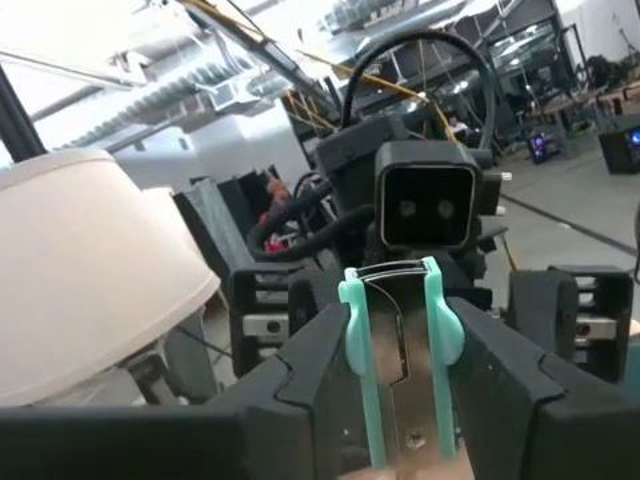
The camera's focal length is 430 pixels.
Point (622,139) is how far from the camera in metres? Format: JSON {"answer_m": 4.06}
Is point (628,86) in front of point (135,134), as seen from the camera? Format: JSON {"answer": true}
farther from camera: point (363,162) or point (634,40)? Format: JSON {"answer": "point (634,40)"}
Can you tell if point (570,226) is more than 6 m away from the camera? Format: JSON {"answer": false}
